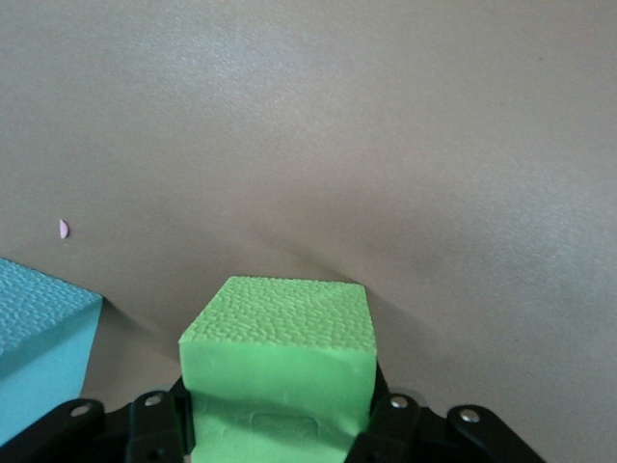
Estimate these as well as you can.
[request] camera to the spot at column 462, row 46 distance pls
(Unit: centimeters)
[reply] Along the camera's viewing axis, the spot at column 462, row 46 is 14.4 cm out.
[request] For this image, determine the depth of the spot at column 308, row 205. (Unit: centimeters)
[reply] Relative to the camera, the spot at column 308, row 205 sits at a depth of 16.3 cm.
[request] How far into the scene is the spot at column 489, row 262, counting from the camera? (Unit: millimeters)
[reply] Relative to the camera, the spot at column 489, row 262 sits at a depth of 162 mm.
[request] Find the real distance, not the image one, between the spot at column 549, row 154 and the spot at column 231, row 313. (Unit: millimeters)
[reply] The direct distance between the spot at column 549, row 154 and the spot at column 231, row 313 works out to 140 mm.
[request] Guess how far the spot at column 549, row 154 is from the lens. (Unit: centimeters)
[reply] The range from the camera to the spot at column 549, row 154 is 15.0 cm.
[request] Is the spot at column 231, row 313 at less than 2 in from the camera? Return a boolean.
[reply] false
